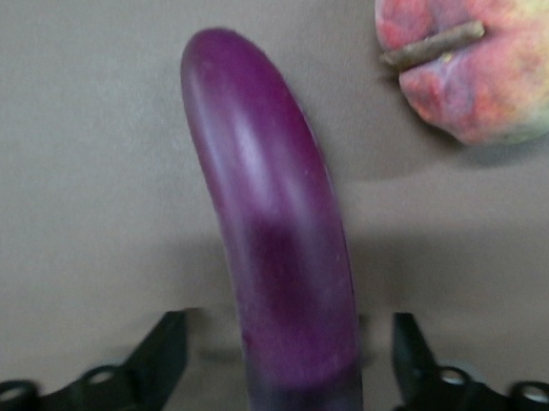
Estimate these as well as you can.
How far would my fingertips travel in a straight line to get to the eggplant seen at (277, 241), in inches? Roughly 2.4 inches
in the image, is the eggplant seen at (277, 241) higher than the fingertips Yes
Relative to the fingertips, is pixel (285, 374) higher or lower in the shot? Lower
